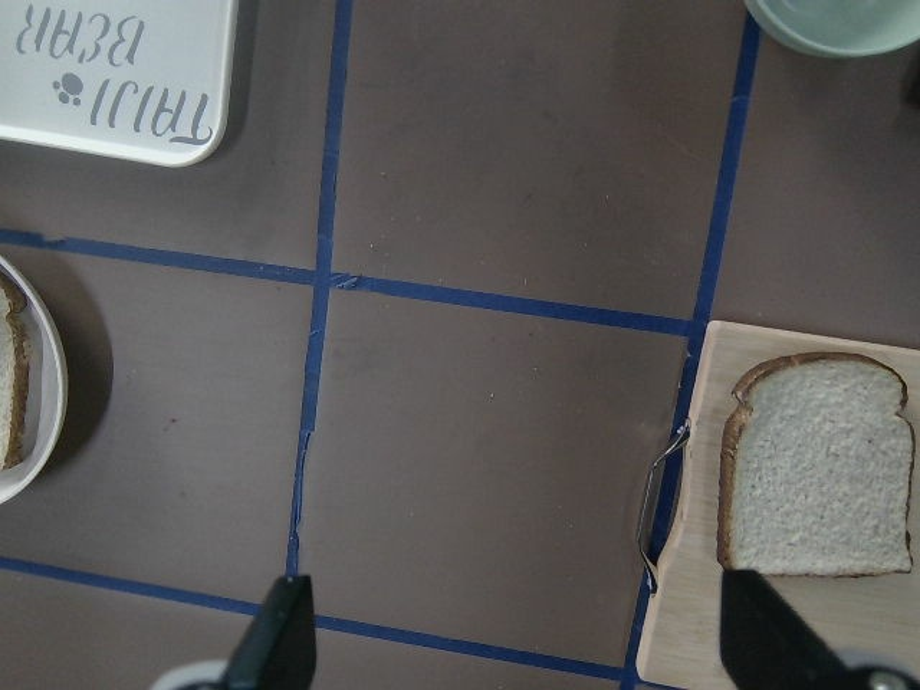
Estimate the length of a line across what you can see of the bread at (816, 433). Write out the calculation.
True size ≈ 13.3 cm
Edge pixels: (813, 573), (819, 352)
Size in the image = √((819 - 813)² + (573 - 352)²) = 221 px
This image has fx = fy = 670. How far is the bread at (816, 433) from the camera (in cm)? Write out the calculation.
Depth = focal length · true size / size in the image = 670 · 13.3 / 221 = 40.3 cm
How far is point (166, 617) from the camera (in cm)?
47.8
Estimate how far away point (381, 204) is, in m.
0.414
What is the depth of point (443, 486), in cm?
44.0
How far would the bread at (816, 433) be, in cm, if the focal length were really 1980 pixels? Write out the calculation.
Depth = focal length · true size / size in the image = 1980 · 13.3 / 221 = 119.2 cm
